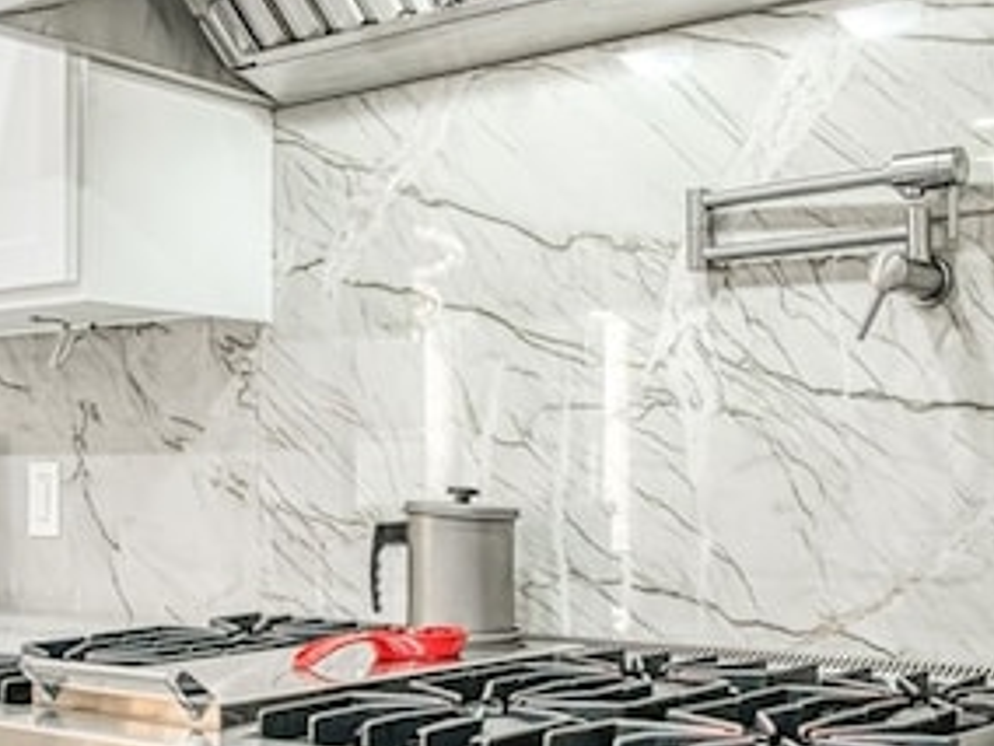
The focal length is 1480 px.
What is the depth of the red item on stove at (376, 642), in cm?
161.2
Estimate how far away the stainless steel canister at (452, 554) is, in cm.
181.4
